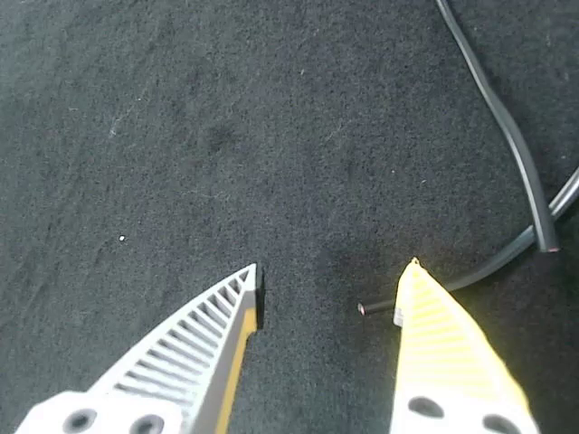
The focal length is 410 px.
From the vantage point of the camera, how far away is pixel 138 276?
0.568 feet

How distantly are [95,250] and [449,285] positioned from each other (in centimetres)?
14.5

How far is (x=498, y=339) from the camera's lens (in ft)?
0.41

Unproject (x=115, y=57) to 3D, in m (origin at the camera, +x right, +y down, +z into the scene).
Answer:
(-0.079, -0.074, 0.199)

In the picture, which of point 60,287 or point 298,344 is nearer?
point 298,344

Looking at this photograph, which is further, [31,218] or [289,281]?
[31,218]

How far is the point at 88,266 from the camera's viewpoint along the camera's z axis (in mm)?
183

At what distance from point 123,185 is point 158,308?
0.06 m

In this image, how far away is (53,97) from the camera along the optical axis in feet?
0.68

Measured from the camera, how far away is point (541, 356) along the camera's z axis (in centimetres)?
12.0

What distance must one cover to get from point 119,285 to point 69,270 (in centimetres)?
2.9

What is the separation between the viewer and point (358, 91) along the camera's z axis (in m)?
0.15

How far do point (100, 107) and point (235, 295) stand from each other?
0.442 ft

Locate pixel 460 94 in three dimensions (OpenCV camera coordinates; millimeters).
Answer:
(62, -40, 141)

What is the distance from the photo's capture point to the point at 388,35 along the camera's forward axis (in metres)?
0.15

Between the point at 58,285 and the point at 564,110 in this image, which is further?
the point at 58,285

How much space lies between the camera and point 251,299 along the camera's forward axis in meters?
0.11

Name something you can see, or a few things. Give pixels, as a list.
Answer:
- black cord (507,136)
